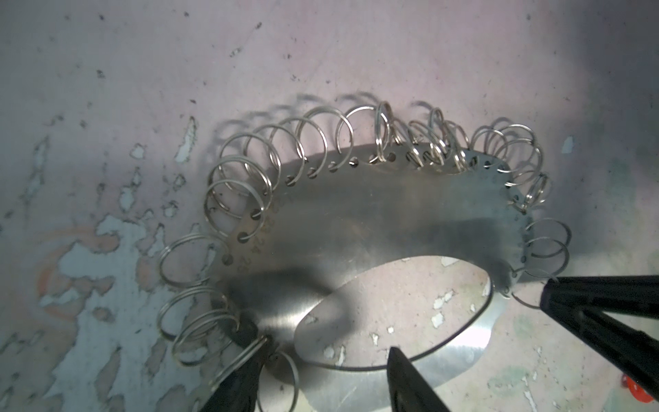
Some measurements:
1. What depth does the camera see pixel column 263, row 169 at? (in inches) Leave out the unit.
3.4
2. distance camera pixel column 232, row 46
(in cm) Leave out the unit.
8.2
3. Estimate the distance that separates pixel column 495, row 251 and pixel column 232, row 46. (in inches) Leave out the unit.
6.0
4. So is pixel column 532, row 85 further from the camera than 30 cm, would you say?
No
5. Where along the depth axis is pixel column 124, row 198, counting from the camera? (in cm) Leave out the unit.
7.7
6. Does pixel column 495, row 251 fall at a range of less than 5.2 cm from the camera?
No
